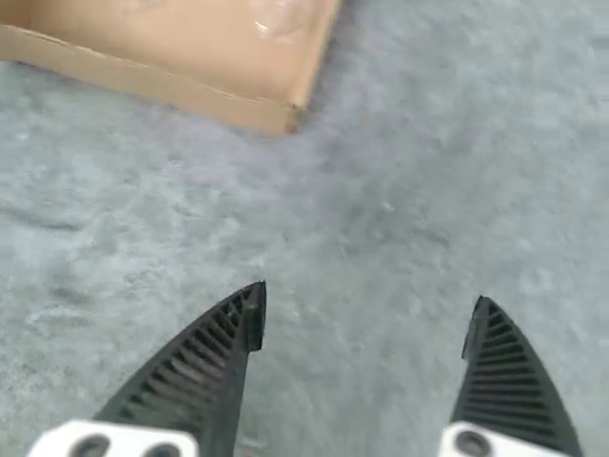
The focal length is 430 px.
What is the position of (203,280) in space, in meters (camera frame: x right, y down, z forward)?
(-0.059, 0.027, 0.229)

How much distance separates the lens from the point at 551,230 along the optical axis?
252 millimetres

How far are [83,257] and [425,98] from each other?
0.21 metres

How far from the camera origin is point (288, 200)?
0.23 metres

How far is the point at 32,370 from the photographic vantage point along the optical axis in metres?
0.22

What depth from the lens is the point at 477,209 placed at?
0.25m

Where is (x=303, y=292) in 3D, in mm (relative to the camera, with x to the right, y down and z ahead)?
(-5, 35, 234)

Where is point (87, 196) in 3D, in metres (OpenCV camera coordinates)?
(-0.119, -0.017, 0.226)

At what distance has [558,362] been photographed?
0.25 meters

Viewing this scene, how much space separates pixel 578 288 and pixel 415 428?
0.412 ft

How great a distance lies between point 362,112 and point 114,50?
0.456 feet

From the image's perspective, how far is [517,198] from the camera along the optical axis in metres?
0.25

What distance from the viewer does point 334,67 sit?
9.53 inches

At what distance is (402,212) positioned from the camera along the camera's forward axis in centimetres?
24.1

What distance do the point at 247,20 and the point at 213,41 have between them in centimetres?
2.3

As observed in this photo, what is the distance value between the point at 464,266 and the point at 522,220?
0.04m

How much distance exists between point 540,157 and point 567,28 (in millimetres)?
83

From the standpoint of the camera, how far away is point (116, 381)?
0.22 metres
